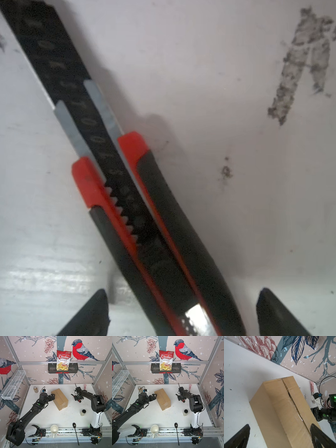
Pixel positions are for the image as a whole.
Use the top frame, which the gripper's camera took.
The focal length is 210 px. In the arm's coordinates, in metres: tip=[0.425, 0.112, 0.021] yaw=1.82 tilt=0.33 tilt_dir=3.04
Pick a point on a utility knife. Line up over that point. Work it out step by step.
Utility knife: pixel (145, 221)
Where the gripper would land: (182, 299)
Error right in the picture ~ -0.016 m
Error up in the picture ~ 0.036 m
Picture right, in the arm's axes = (cos(yaw), sin(yaw)) = (cos(1.82), sin(1.82)) = (-0.247, 0.969)
Picture up, in the arm's axes = (-sin(yaw), cos(yaw)) = (-0.969, -0.247)
Move = error right * picture right + error up * picture up = -0.016 * (-0.247, 0.969) + 0.036 * (-0.969, -0.247) = (-0.031, -0.024) m
New position = tip + move = (0.425, 0.112) + (-0.031, -0.024) = (0.394, 0.088) m
Distance to move = sqrt((-0.031)**2 + (-0.024)**2) = 0.039 m
Lined up already (within 0.02 m)? 0.039 >= 0.02, so no
